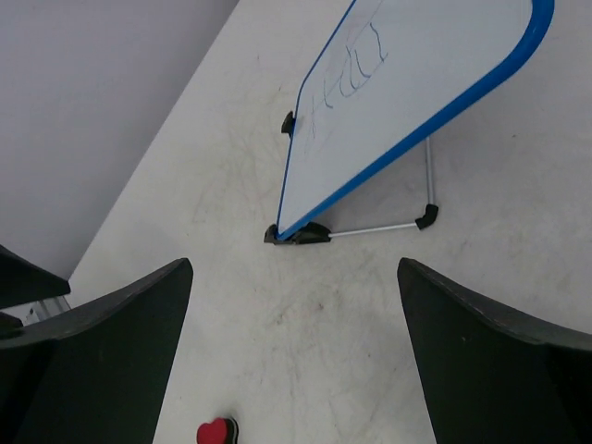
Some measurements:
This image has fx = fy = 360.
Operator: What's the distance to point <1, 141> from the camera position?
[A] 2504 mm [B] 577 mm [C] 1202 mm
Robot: B
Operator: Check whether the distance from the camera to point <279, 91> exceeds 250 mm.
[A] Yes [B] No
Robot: A
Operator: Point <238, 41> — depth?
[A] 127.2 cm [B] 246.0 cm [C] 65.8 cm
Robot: C
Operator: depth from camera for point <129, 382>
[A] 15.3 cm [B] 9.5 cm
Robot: B
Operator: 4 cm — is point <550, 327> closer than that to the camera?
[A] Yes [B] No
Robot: B
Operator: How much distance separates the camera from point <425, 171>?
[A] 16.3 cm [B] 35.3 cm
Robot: B
